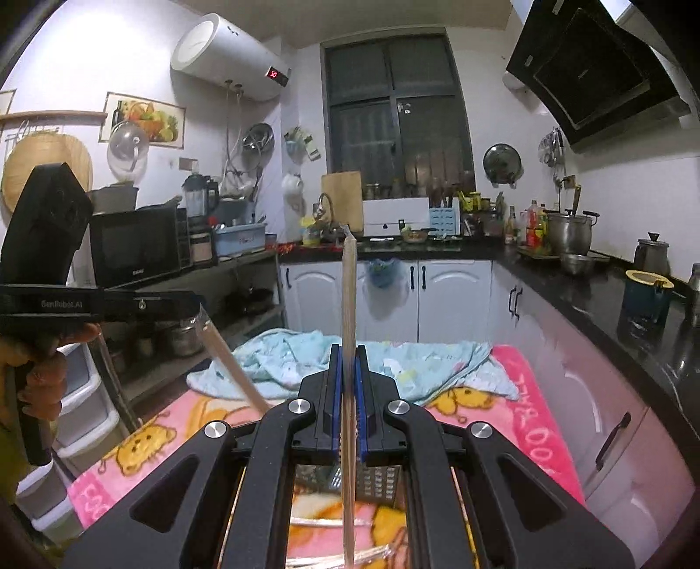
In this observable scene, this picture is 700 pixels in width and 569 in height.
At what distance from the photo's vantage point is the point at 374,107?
188.5 cm

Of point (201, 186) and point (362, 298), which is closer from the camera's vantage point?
point (201, 186)

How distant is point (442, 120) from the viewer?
5.595ft

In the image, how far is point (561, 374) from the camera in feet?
1.557

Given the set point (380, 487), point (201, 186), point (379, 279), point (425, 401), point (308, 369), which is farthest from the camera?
point (379, 279)

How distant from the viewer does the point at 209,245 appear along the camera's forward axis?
109.4 centimetres

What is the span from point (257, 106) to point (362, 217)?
4.104 feet

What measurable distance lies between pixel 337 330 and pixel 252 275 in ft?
2.190

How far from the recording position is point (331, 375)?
0.096 meters

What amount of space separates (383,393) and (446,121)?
2.220 m

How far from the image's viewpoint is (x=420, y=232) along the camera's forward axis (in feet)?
5.591

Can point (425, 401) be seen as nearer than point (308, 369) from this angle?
Yes

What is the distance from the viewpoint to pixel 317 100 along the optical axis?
1836mm

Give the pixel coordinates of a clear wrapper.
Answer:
(236,368)

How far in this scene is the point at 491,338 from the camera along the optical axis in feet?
4.139

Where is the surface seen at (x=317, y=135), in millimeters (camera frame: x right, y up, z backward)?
(-238, 1223, -1914)

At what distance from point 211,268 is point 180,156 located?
2.532 feet

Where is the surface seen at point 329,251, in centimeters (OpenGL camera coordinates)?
(-10.4, 20.5, -153.3)
